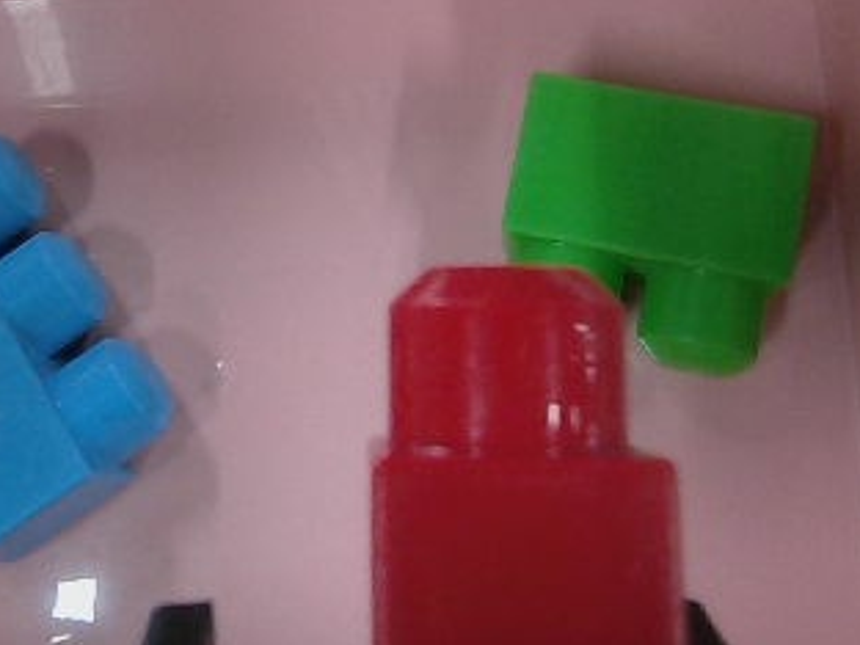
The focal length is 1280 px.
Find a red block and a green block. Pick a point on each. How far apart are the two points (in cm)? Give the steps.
Red block: pixel (530, 624), depth ≈ 13.4 cm
Green block: pixel (676, 194), depth ≈ 28.1 cm
Offset across the image ≈ 7.2 cm
Depth offset = 28.1 - 13.4 = 14.7 cm
Straight-line distance = sqrt(offset across the image^2 + depth offset^2) = sqrt(7.2^2 + 14.7^2) = 16.4 cm
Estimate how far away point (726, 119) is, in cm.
28.3
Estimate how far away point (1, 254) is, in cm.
32.2
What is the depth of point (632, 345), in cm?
30.9
